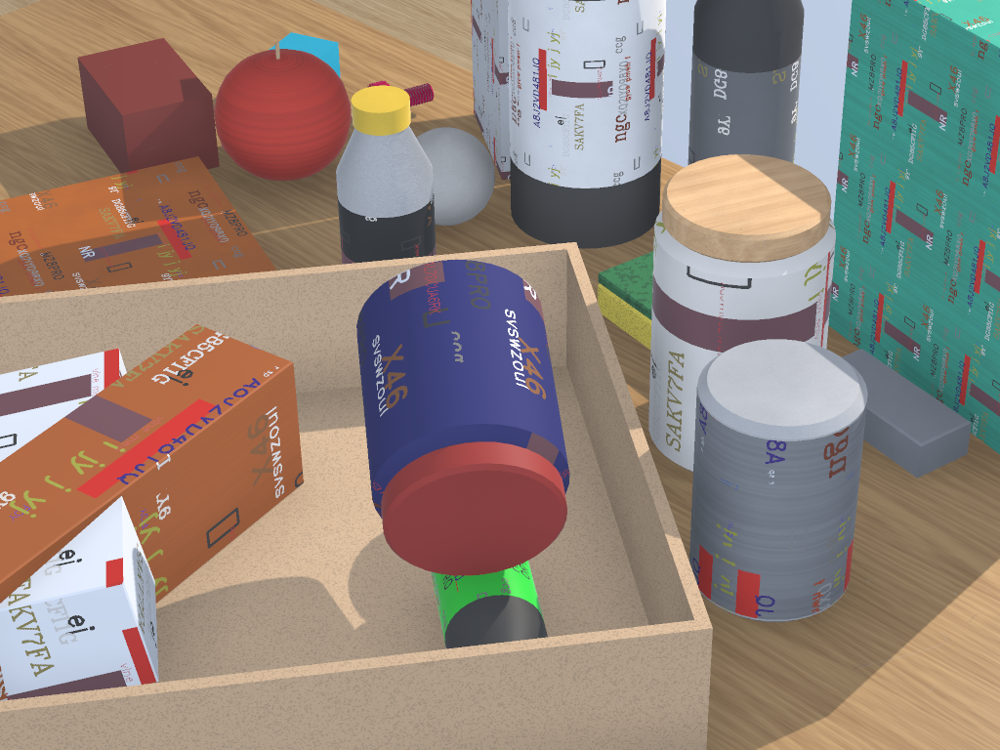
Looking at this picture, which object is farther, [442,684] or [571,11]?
[571,11]

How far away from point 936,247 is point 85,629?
455 millimetres

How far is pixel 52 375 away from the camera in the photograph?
3.380 ft

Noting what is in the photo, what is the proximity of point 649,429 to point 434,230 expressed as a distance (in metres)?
0.163

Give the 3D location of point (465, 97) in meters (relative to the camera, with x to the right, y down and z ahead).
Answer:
(-0.022, -0.180, 1.403)

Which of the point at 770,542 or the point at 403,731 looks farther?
the point at 770,542

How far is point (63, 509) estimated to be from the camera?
934 mm

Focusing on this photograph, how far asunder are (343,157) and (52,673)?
1.095 ft

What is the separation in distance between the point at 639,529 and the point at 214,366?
0.215m

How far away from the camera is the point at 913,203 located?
107.7cm

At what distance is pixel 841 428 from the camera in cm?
92.3

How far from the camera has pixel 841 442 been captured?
92.8cm

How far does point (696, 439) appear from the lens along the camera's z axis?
0.958m

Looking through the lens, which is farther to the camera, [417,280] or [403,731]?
[417,280]

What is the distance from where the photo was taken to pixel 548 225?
1245 millimetres

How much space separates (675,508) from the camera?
105.0 centimetres

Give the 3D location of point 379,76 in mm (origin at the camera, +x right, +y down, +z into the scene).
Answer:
(-79, -196, 1428)

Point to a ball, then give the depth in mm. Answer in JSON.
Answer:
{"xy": [458, 174], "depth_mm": 1234}
